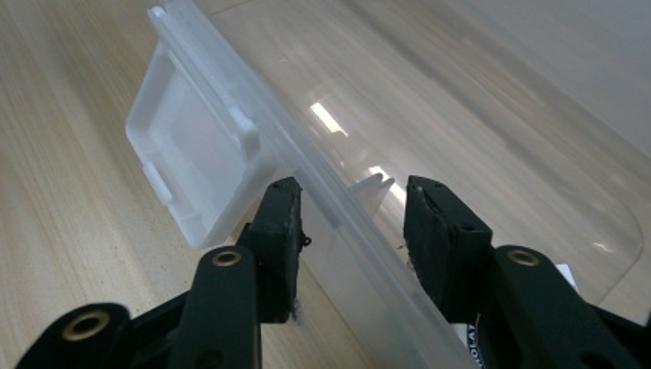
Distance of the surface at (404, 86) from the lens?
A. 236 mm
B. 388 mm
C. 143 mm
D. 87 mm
A
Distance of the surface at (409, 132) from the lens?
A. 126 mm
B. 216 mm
B
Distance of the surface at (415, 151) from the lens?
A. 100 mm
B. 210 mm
B
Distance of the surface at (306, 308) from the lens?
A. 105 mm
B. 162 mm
B
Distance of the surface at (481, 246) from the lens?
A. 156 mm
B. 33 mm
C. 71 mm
C
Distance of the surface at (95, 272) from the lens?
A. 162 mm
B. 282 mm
A
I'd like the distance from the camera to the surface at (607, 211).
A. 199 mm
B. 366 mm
A
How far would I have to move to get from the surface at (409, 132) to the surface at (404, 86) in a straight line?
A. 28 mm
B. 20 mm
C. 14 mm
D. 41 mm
D
